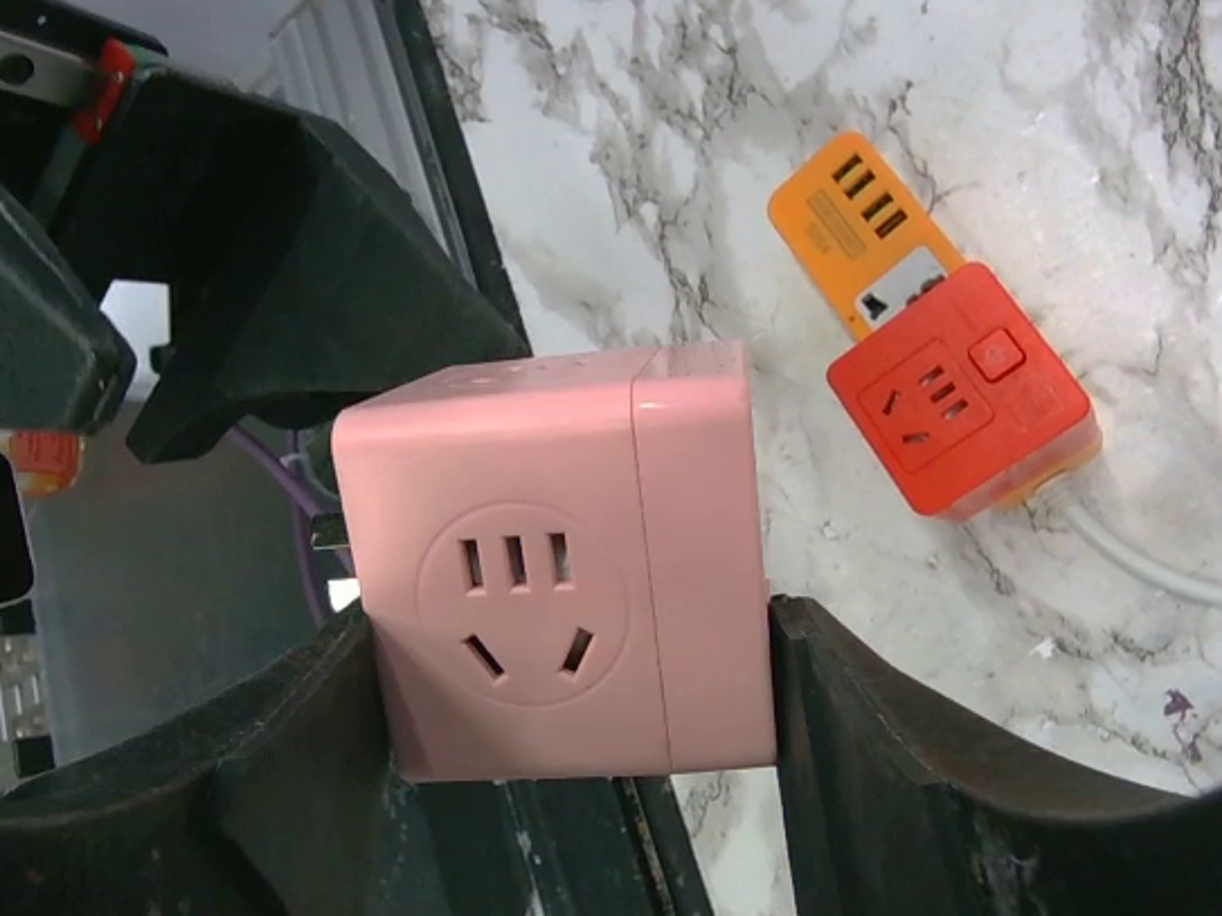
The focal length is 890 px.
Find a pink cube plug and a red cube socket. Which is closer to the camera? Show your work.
Pink cube plug: pixel (552, 593), depth ≈ 12.1 cm
Red cube socket: pixel (957, 412), depth ≈ 26.6 cm
Comparison: 12.1 < 26.6
Answer: pink cube plug
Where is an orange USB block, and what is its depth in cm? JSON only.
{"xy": [867, 232], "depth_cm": 34.7}
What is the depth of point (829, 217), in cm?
35.5
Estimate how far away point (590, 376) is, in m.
0.127
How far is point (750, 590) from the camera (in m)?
0.119
